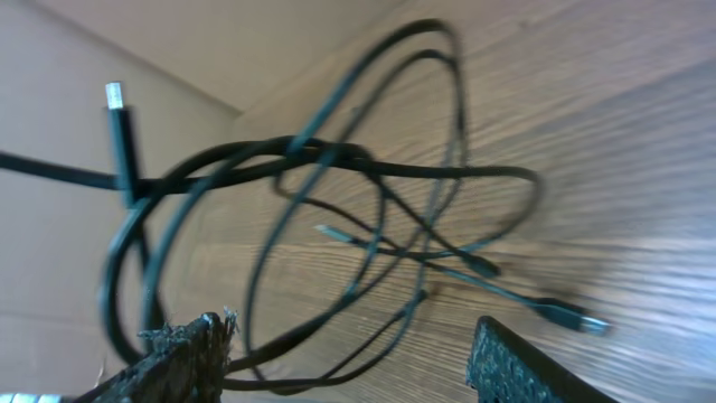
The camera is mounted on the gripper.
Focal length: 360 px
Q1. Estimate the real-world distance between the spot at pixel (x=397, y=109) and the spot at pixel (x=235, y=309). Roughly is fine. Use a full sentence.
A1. Measured point to point, the spot at pixel (x=397, y=109) and the spot at pixel (x=235, y=309) are 45 cm apart.

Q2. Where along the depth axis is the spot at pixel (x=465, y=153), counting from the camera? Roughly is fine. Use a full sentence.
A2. In camera coordinates, the spot at pixel (x=465, y=153) has a depth of 36 cm.

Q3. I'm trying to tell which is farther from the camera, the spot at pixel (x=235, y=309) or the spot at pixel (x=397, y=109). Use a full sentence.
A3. In this photo, of the spot at pixel (x=235, y=309) and the spot at pixel (x=397, y=109), the more distant one is the spot at pixel (x=235, y=309).

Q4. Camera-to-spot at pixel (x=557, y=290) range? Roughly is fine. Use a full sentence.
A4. From the viewpoint of this photo, the spot at pixel (x=557, y=290) is 26 cm away.

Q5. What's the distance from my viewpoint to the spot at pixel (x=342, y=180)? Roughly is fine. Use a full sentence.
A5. In this image, the depth of the spot at pixel (x=342, y=180) is roughly 52 cm.

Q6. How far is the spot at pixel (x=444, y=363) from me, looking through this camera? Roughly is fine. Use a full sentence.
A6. The depth of the spot at pixel (x=444, y=363) is 31 cm.

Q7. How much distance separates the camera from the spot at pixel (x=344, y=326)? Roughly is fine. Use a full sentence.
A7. The spot at pixel (x=344, y=326) has a depth from the camera of 42 cm.

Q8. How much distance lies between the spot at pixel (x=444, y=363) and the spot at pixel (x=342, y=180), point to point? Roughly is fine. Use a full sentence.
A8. The vector from the spot at pixel (x=444, y=363) to the spot at pixel (x=342, y=180) has a length of 28 cm.

